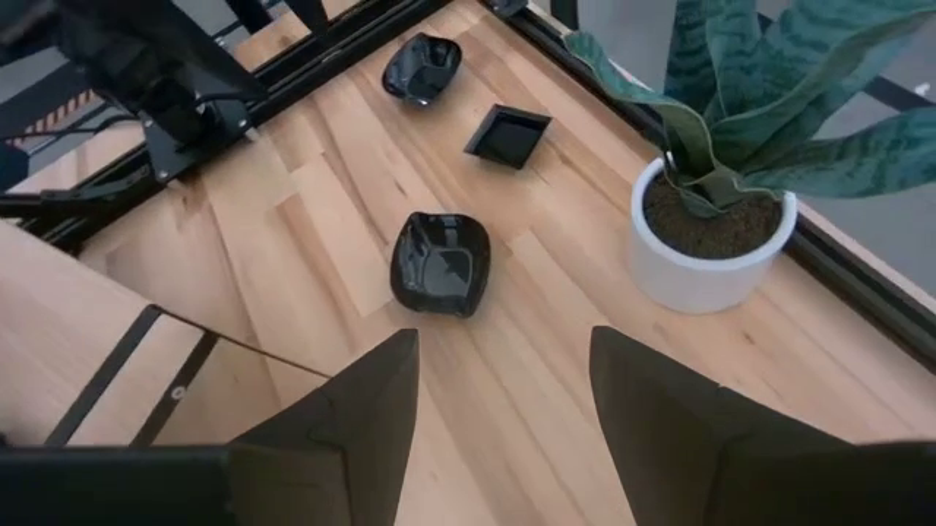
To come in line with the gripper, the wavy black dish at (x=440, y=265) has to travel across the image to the right.
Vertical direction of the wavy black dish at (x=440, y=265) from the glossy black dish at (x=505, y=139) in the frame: down
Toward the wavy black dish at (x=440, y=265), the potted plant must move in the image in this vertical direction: down.
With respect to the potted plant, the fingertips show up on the left side of the frame.
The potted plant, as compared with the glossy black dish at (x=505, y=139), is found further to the right in the image.
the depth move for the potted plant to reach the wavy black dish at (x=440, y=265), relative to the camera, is farther
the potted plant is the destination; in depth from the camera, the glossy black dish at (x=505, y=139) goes closer
